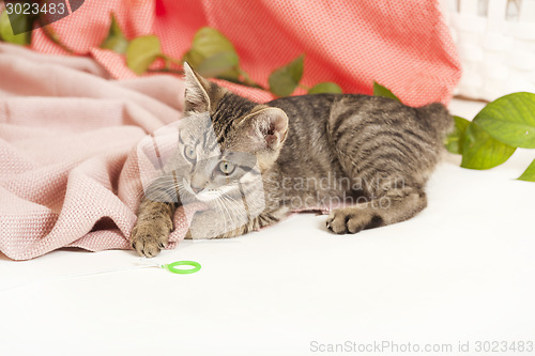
Seen from the camera, the green leaf @ x=207, y=46 lies at a depth of 35 inches.
The depth of the green plastic ring toy is 23 inches.
distance from the tabby kitten @ x=305, y=160 to the green leaf @ x=207, y=46 is roughly 9 inches
The camera sees the tabby kitten at a depth of 29 inches.
The depth of the point at x=86, y=185 is 25 inches.
Between the point at x=278, y=271 and the point at x=71, y=108, the lens is nearest to the point at x=278, y=271.
The distance from the camera to the point at x=489, y=92 is 34 inches.
Straight-line distance, the point at x=71, y=108 to the green plastic ring toy @ x=182, y=264: 12 inches.
